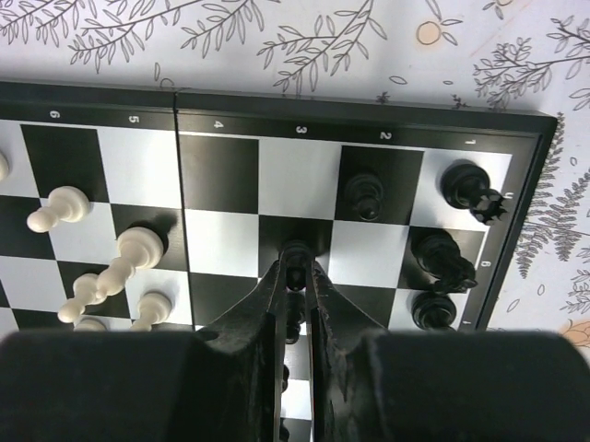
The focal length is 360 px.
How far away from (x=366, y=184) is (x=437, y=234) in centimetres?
4.1

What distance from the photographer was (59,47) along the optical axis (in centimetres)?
14.4

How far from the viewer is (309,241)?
6.15 inches

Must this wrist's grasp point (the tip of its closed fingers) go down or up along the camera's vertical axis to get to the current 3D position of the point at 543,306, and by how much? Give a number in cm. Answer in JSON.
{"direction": "down", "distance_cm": 2.2}

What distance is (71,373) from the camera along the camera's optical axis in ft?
0.103

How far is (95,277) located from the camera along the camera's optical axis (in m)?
0.168

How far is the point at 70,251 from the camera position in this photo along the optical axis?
0.545ft

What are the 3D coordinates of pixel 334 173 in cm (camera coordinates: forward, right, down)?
(14.3, 1.4, -2.0)

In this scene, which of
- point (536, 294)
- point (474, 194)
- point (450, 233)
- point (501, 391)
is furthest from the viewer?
point (536, 294)

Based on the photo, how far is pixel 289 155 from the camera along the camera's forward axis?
0.462 feet

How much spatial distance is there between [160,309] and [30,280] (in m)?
0.068

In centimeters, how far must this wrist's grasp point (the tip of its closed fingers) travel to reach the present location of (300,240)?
1.4

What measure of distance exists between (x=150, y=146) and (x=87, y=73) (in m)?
0.043

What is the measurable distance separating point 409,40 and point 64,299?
7.76 inches

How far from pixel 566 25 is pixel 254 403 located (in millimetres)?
163

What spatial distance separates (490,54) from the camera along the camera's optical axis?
136 mm

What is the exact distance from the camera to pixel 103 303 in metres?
0.178

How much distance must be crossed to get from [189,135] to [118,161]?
0.107 ft

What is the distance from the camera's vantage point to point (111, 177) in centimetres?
14.9

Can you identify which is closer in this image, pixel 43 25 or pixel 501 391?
pixel 501 391

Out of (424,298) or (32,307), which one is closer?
(424,298)

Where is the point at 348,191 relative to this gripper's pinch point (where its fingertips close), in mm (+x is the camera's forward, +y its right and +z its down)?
(-9, 21, -32)

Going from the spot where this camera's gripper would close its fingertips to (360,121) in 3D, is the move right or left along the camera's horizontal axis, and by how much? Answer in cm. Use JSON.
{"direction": "right", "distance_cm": 2.5}

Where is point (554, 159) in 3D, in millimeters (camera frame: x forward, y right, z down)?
(151, 108, -28)

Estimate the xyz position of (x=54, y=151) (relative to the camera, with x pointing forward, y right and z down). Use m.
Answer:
(0.146, -0.100, -0.030)

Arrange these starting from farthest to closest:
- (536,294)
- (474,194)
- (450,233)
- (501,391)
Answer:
(536,294) > (450,233) > (474,194) > (501,391)
